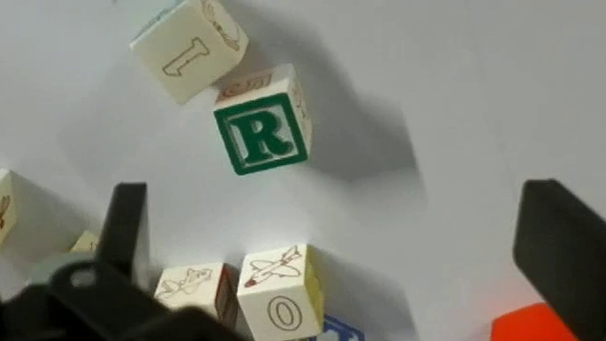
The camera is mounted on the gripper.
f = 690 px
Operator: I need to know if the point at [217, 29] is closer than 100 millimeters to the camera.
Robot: No.
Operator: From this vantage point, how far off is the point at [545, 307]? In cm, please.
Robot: Approx. 32.7 centimeters.
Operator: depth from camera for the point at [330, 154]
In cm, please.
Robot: Approx. 30.0 centimeters.
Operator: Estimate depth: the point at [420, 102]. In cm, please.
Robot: Approx. 28.6 centimeters.
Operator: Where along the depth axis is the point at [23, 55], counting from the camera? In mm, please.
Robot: Approx. 283 millimeters.
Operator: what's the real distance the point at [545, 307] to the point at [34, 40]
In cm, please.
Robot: Approx. 25.2 centimeters.
